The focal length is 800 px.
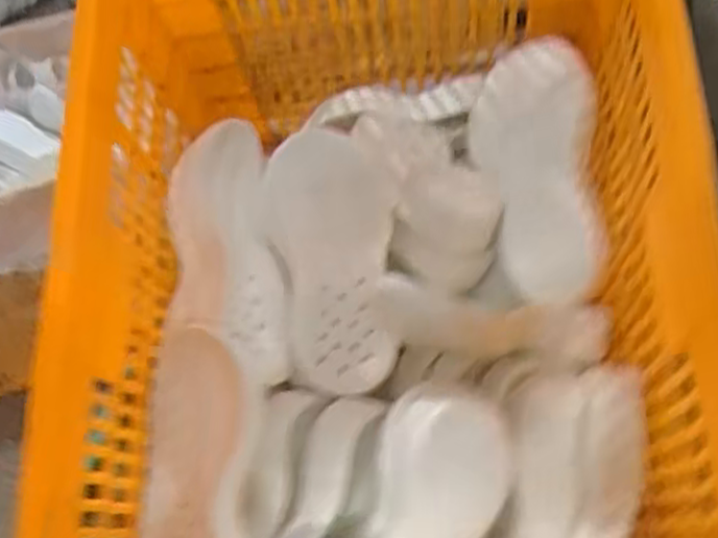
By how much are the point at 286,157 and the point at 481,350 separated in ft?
0.899

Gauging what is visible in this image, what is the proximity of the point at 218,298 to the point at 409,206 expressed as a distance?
0.206 m

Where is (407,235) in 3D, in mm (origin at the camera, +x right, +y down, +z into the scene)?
(48, -34, 802)

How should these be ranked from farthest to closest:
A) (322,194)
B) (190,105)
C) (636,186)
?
(190,105), (322,194), (636,186)

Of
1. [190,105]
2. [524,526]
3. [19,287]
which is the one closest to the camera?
[524,526]

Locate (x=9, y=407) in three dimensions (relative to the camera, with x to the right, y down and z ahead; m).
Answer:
(-0.639, 0.253, 1.455)

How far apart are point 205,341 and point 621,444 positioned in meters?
0.366

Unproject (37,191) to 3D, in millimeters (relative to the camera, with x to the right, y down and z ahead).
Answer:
(-542, -131, 1338)

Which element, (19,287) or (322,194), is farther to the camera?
(19,287)

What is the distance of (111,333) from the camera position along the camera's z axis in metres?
0.652

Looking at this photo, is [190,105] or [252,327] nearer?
[252,327]

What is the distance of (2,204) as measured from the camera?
1369 millimetres

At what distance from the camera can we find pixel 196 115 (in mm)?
961

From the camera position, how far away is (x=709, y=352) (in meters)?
0.571

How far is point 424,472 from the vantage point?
68.9cm

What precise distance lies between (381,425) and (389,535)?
9.4 cm

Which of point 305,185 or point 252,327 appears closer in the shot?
point 252,327

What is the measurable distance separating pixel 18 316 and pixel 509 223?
0.955m

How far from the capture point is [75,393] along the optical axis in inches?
23.98

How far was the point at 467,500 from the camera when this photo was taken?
0.679 m

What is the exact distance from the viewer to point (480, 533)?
678 millimetres

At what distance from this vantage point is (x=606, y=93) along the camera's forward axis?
2.641 ft

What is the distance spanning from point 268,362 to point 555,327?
0.912ft
